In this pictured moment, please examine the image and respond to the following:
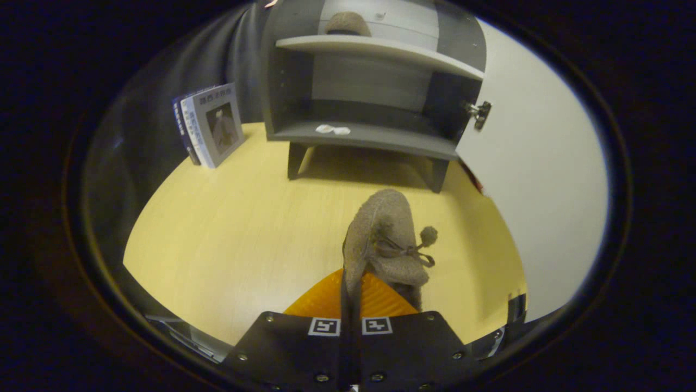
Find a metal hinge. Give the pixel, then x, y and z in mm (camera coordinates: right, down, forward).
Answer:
(478, 114), at (208, -168, 201)

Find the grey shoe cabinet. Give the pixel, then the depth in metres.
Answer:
[370,135], 0.308 metres

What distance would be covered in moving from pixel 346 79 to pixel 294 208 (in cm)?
45.1

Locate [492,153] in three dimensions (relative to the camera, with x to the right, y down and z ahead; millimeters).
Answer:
(208, -84, 194)

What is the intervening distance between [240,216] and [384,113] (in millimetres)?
456

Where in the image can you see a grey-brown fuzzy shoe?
[383, 233]

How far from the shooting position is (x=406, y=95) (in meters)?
0.442

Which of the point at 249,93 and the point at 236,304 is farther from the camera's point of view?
the point at 249,93

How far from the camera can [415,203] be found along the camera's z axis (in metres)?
0.377

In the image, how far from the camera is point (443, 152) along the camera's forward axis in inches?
11.65

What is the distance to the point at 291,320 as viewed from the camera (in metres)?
0.064

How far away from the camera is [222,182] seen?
0.357m

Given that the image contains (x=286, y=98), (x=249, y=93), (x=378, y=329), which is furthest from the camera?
(x=249, y=93)

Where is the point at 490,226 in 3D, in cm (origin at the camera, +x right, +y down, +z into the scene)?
(36.1, 6.9, 36.1)

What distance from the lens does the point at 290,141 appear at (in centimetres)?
29.4

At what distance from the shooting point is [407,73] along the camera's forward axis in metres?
0.379

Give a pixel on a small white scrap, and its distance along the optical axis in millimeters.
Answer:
(329, 128), 314 millimeters

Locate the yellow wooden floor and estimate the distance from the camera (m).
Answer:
(233, 228), 0.283 m

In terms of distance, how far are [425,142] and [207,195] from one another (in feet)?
1.664

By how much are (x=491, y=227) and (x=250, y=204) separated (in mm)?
579

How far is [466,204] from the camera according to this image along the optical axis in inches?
15.75

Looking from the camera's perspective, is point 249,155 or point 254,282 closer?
point 254,282
